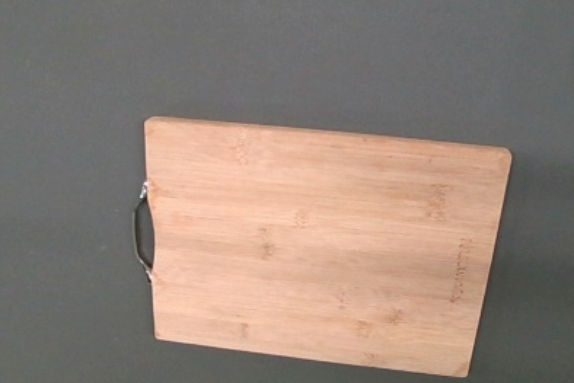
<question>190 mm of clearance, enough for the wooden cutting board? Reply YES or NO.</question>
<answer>NO</answer>
